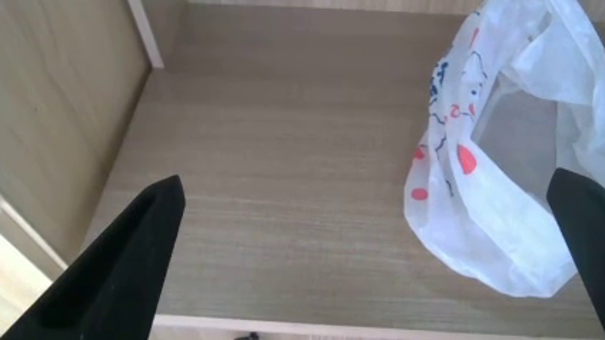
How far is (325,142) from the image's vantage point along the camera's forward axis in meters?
0.53

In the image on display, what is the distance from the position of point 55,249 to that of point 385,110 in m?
0.38

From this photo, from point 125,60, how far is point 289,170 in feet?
0.75

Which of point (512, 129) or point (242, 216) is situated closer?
point (242, 216)

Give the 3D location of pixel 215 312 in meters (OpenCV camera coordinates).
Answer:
(-0.077, 0.124, 0.410)

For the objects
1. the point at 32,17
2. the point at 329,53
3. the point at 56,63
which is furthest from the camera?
the point at 329,53

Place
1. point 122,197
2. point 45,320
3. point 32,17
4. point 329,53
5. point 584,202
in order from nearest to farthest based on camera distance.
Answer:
1. point 45,320
2. point 584,202
3. point 32,17
4. point 122,197
5. point 329,53

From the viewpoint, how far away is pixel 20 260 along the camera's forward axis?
1.430 feet

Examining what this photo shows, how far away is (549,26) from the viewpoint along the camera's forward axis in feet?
1.70

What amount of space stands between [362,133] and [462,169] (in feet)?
0.52

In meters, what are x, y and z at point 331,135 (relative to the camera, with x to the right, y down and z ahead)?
(0.031, -0.038, 0.539)

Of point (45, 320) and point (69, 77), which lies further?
point (69, 77)

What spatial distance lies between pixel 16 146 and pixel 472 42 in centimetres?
40.3

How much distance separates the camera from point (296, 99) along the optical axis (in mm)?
574

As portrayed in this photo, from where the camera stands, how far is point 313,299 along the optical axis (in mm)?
415

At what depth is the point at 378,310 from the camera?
1.337 feet

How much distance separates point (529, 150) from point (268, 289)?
320mm

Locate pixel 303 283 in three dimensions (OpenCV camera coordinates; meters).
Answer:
(0.000, 0.103, 0.425)

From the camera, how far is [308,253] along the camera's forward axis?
444mm

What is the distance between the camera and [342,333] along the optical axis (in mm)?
406

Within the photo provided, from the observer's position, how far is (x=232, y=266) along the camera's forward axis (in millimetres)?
437

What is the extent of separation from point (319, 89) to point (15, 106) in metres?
0.32
